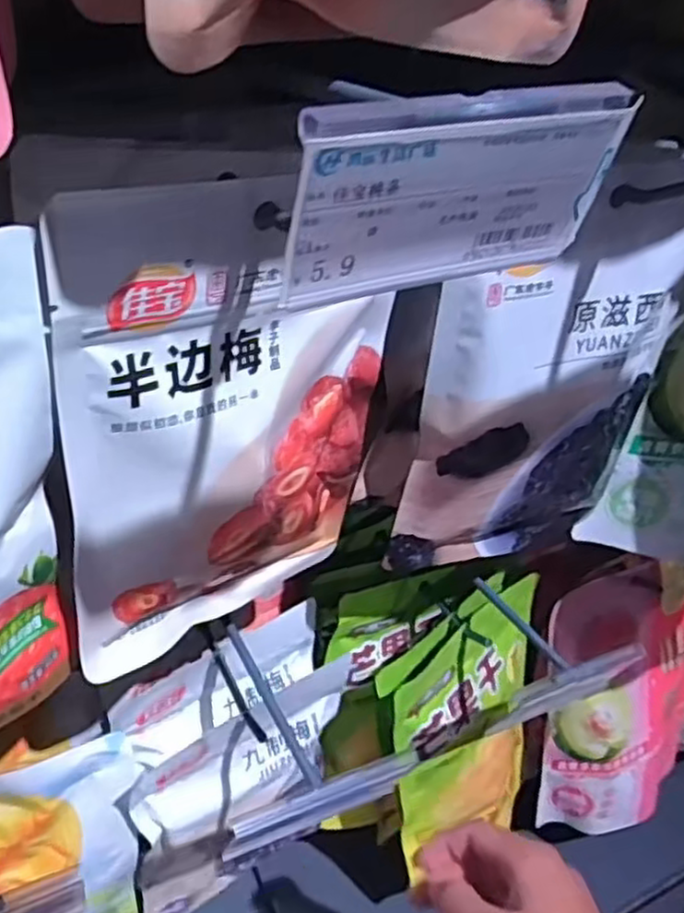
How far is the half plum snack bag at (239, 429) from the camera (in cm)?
31.0
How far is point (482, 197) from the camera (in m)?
0.16
